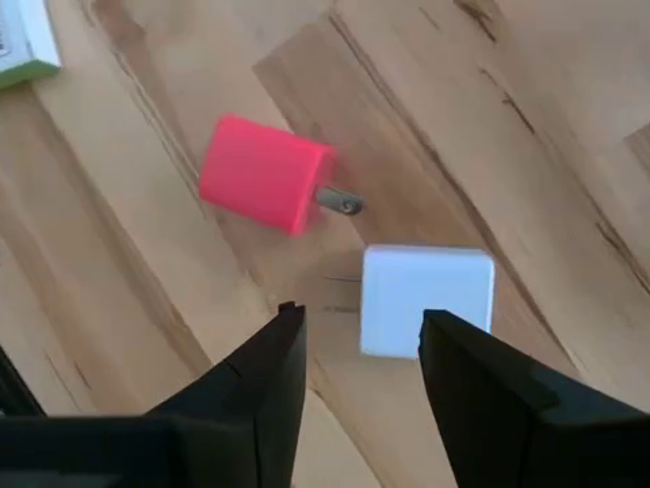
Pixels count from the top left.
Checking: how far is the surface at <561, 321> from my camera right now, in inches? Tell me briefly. It's roughly 6.6 in from the lens.
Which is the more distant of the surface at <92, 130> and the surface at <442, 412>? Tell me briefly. My answer is the surface at <92, 130>.
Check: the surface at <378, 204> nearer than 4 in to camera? No.
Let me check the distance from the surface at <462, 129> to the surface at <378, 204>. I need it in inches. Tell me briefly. I get 1.6 in.
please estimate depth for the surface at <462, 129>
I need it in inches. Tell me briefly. Estimated at 6.5 in.
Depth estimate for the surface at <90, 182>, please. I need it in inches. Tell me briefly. 7.6 in, roughly.
